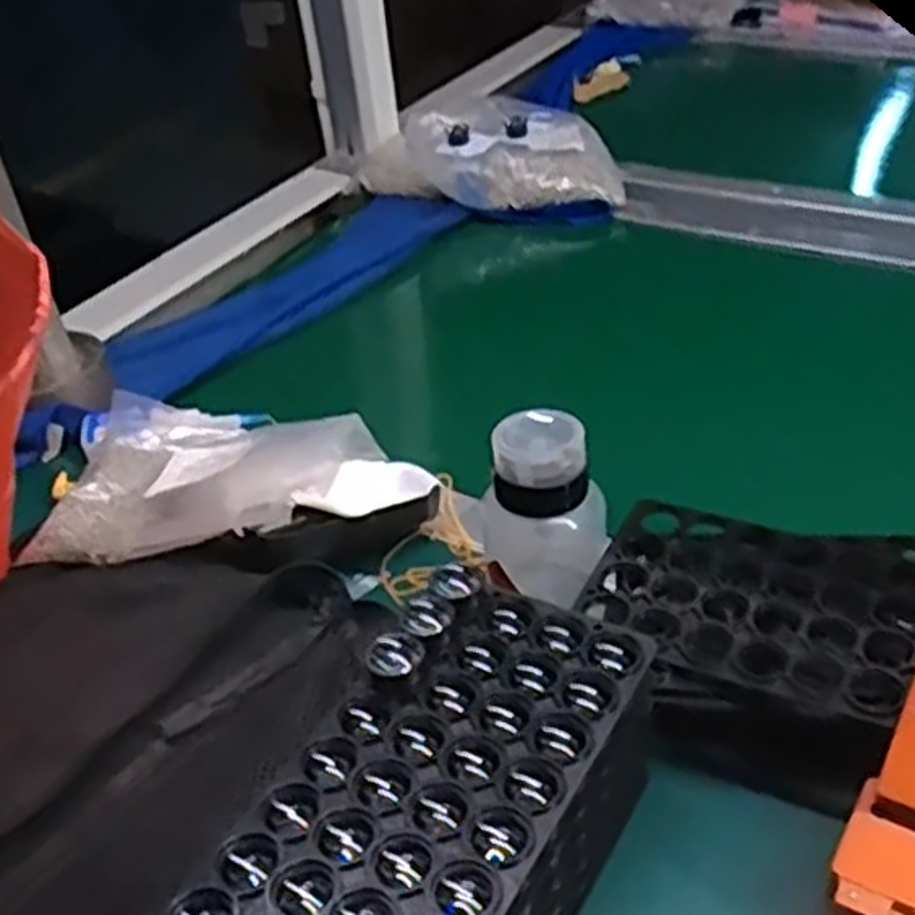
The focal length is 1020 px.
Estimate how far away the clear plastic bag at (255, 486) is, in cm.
61.7
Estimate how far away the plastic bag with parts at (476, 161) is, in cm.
96.6
